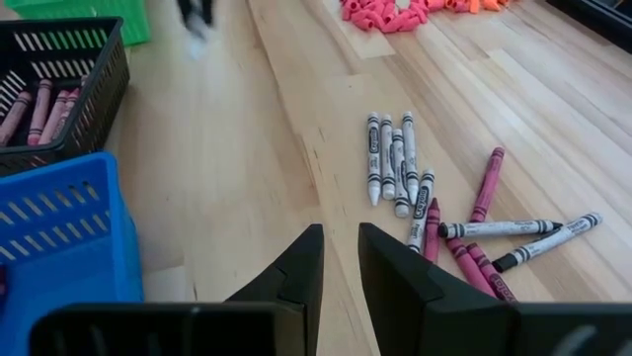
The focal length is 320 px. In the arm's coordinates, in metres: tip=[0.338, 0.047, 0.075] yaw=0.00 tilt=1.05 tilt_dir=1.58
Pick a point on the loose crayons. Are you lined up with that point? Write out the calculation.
Loose crayons: pixel (396, 169)
Spot straight below the gripper: (332, 314)
Error right in the image ≈ 0.049 m
Error up in the image ≈ 0.101 m
Image right, in the arm's axes = (cos(yaw), sin(yaw)) = (cos(0.00), sin(0.00)) = (1.000, 0.000)
Image up, in the arm's axes = (-sin(yaw), cos(yaw)) = (0.000, 1.000)
Move = error right × image right + error up × image up = 0.049 × (1.000, 0.000) + 0.101 × (0.000, 1.000) = (0.049, 0.101) m
Target = tip + move = (0.338, 0.047) + (0.049, 0.101) = (0.387, 0.148) m
Length of the move = √(0.049² + 0.101²) = 0.112 m
Lined up (within 0.02 m)? 0.112 ≥ 0.02, so no
